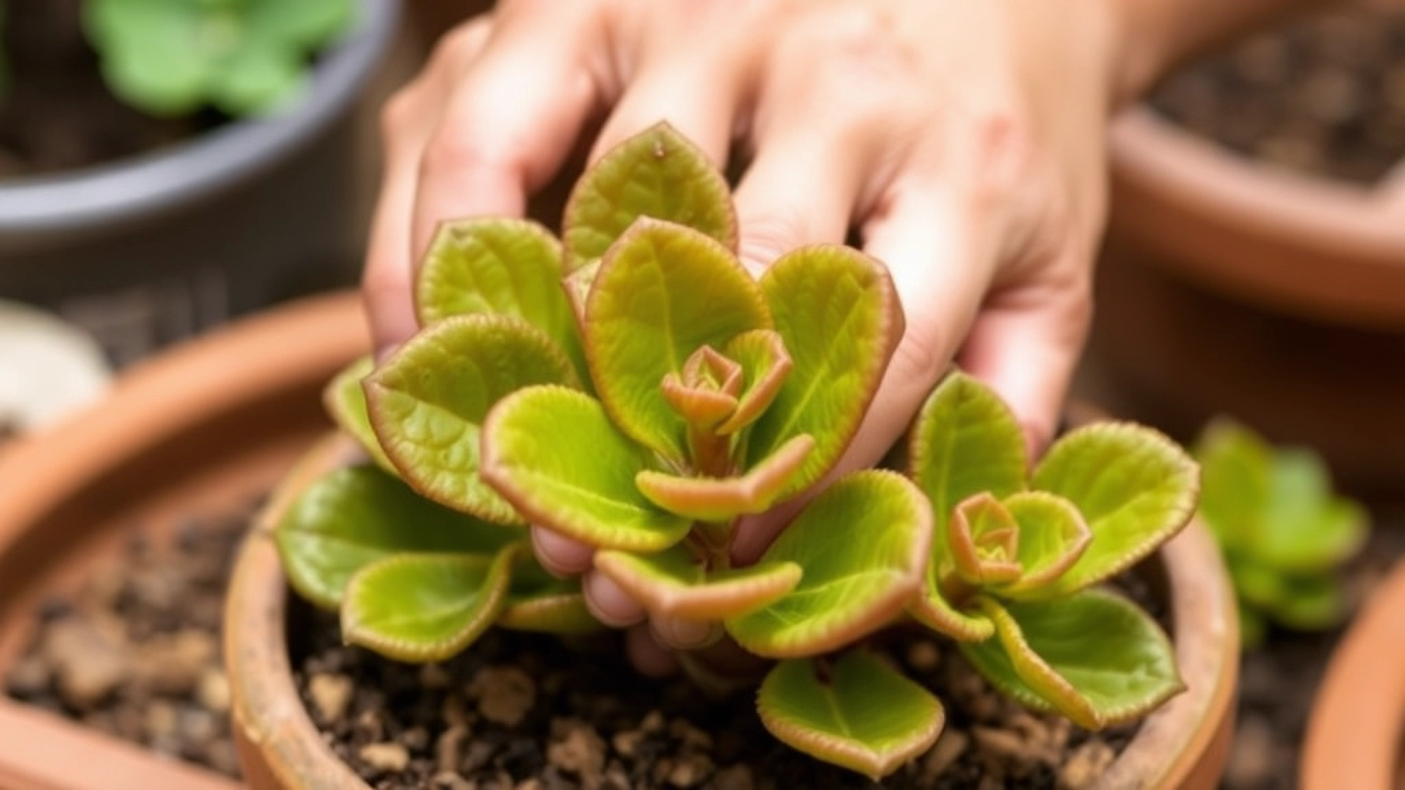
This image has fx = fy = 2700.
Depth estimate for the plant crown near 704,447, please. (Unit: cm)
The depth is 37.0 centimeters.
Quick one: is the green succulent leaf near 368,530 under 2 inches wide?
yes
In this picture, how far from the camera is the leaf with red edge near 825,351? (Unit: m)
About 0.364 meters.
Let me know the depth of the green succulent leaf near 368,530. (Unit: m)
Somewhere near 0.418 meters.
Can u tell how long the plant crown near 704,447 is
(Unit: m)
It's about 0.119 meters long.
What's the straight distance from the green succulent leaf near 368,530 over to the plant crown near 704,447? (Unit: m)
Around 0.072 meters, point to point.
